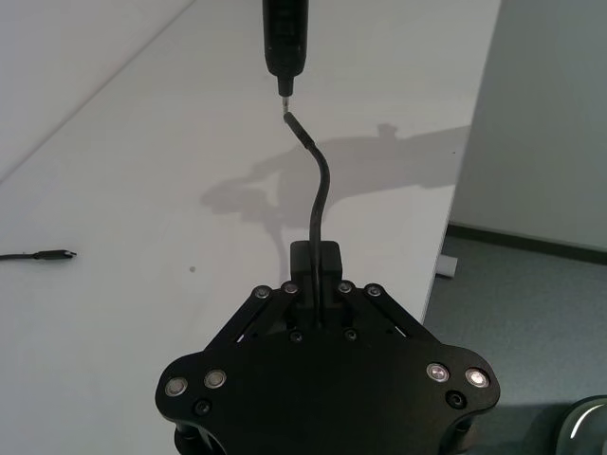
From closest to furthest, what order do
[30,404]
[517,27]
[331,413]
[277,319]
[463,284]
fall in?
[331,413] < [277,319] < [30,404] < [517,27] < [463,284]

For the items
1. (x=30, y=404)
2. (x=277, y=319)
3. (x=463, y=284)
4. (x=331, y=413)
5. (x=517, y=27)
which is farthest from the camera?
(x=463, y=284)

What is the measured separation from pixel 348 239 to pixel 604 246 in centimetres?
95.6

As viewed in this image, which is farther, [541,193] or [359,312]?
[541,193]

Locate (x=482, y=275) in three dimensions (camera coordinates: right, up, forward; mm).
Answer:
(494, -127, 1020)

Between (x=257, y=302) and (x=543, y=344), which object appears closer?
(x=257, y=302)

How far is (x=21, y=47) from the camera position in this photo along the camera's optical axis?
18.17 inches

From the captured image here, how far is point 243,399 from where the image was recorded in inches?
3.85

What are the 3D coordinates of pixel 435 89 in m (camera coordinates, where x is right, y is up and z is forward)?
(0.144, 0.151, 0.400)

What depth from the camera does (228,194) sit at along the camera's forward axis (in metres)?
0.38

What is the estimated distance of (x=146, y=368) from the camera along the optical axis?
276mm

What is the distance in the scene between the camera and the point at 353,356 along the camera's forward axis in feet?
0.36

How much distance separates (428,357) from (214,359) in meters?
0.06

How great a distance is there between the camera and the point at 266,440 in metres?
0.09

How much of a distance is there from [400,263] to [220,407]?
20.7 cm

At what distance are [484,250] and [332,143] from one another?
0.86 metres

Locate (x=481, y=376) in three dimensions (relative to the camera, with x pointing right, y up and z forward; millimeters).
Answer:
(50, -41, 104)

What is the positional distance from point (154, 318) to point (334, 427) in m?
0.25

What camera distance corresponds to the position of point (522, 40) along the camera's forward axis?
67.7 centimetres

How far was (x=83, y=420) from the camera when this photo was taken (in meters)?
0.26

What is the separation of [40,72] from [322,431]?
0.59 meters

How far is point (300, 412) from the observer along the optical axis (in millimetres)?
94

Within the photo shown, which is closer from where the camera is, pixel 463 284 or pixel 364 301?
pixel 364 301
